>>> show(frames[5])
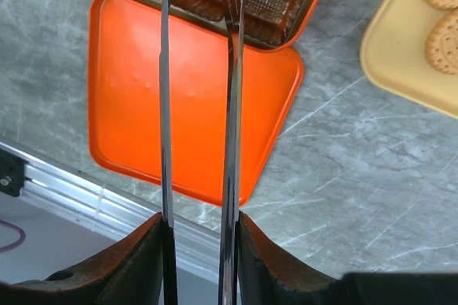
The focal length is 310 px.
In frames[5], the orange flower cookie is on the right.
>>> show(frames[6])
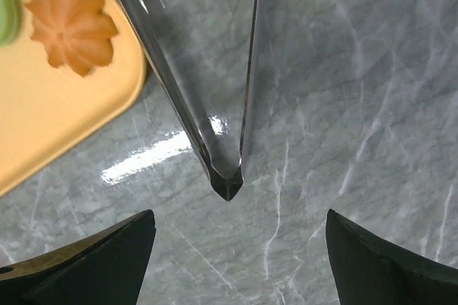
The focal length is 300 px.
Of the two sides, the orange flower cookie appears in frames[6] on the left.
